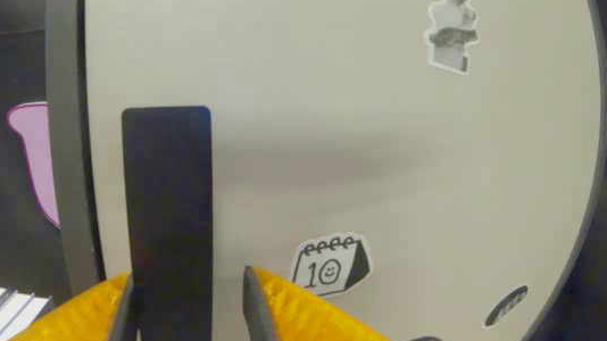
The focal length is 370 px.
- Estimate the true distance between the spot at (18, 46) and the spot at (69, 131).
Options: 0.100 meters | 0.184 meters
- 0.184 meters
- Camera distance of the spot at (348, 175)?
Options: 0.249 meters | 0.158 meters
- 0.158 meters
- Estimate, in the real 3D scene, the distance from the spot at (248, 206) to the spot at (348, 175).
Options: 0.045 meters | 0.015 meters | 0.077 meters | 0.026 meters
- 0.045 meters
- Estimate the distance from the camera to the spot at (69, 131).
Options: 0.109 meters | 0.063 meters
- 0.109 meters
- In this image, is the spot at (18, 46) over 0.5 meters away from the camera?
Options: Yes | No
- No
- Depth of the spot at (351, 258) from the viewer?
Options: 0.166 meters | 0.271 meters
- 0.166 meters
